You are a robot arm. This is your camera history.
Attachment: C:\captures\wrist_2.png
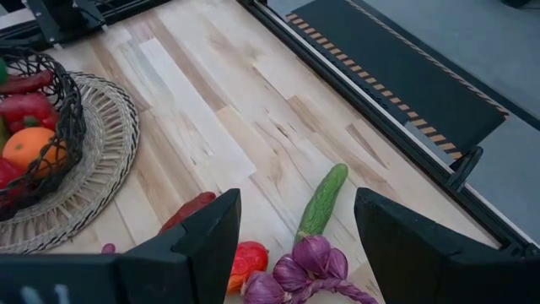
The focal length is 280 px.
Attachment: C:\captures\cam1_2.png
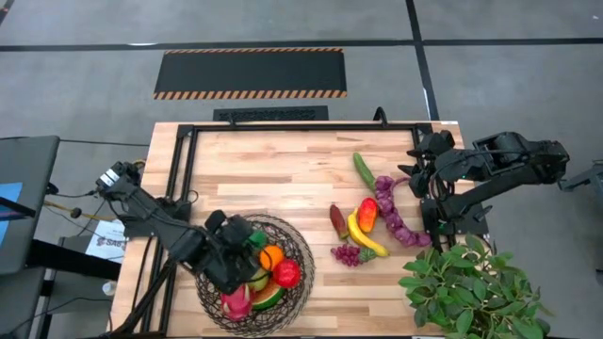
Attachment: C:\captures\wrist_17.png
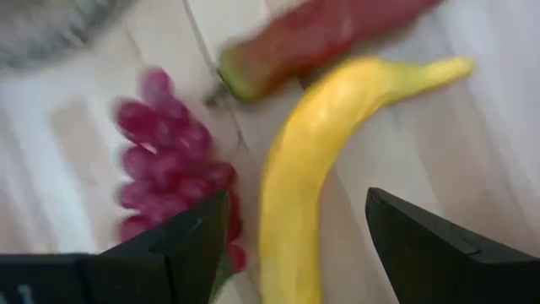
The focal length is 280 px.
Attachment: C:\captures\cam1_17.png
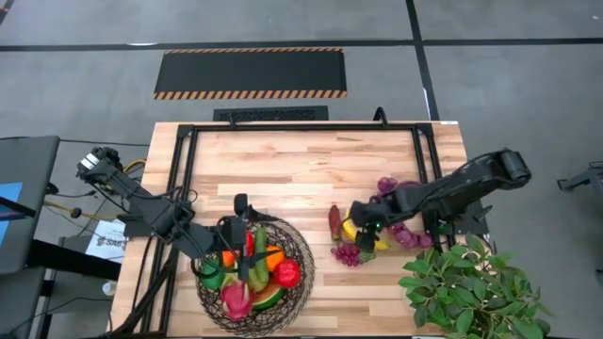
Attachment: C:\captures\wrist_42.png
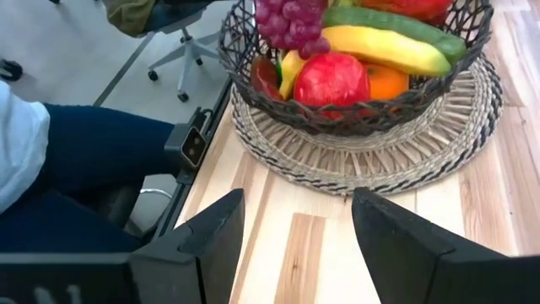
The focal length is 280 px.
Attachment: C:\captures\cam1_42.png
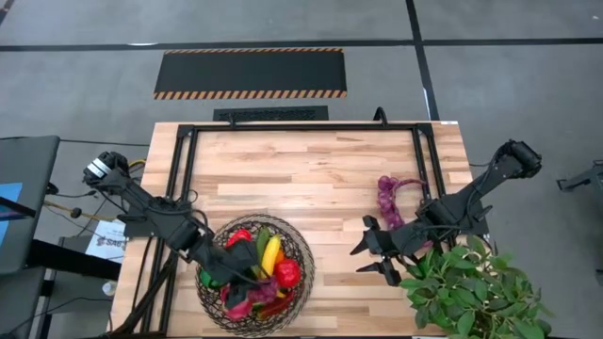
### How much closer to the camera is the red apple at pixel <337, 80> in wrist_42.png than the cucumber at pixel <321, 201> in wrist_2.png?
0.150 meters

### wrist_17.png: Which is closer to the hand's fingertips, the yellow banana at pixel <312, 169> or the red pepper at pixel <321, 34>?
the yellow banana

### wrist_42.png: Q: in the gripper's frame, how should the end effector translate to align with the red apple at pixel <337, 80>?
right: 0.052 meters; up: 0.030 meters

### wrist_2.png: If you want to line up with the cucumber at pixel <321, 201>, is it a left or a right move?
right

